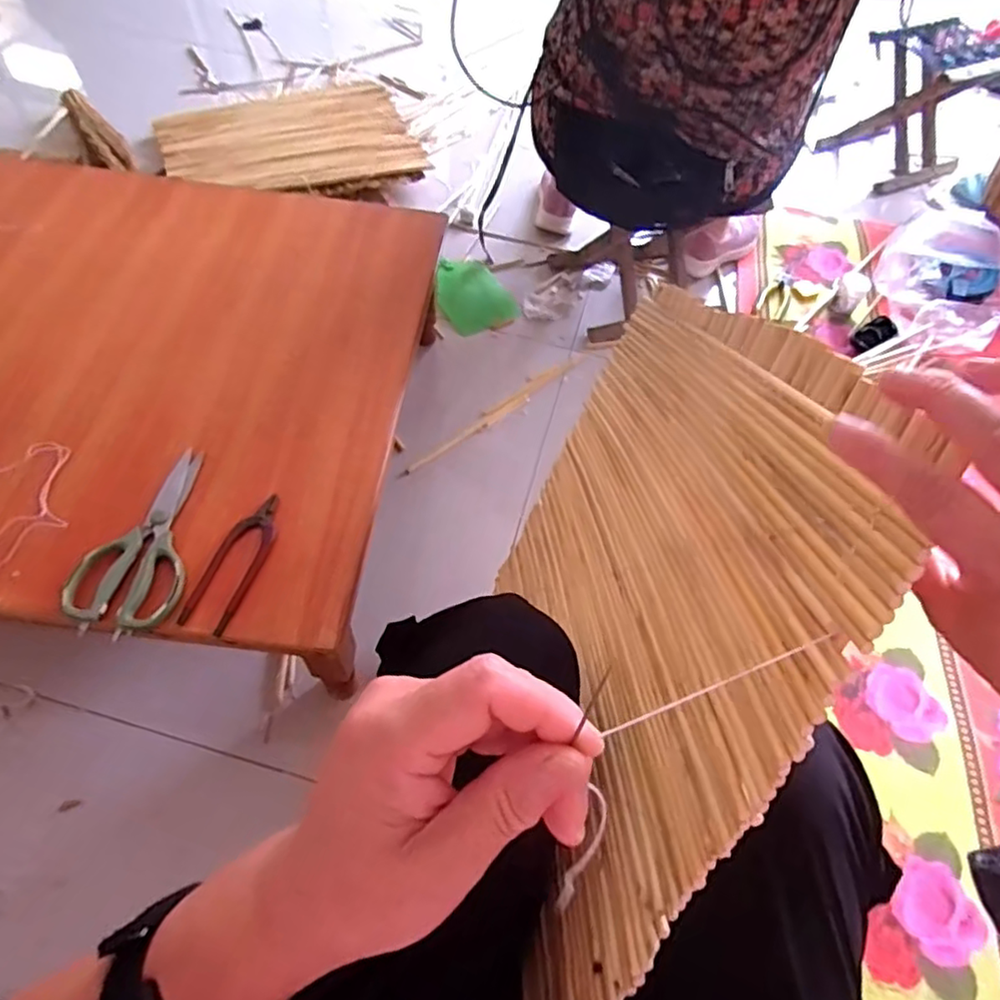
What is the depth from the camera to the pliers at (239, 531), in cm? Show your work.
Edges: (275, 494), (178, 625)
True size parallel to the image plane ≈ 16.7 cm
Size in pixels = √((275 − 178)² + (625 − 494)²) = 163 px
Focal length ≈ 630 px
Depth = focal length × true size / size in pixels = 630 × 16.7 / 163 = 64.5 cm
